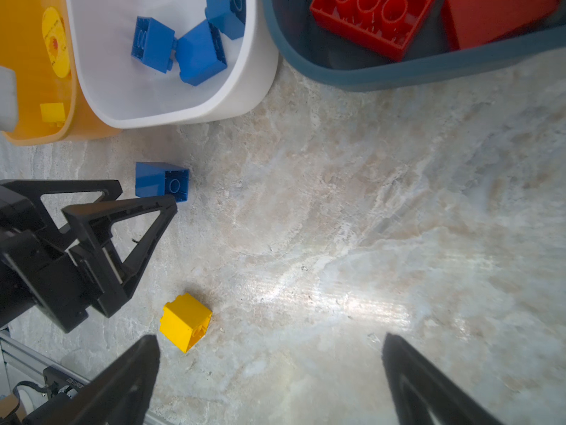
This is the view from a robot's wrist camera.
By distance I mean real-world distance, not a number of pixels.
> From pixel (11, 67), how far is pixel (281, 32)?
33.9 centimetres
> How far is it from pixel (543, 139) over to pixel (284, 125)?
15.9 centimetres
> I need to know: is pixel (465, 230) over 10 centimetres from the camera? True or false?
True
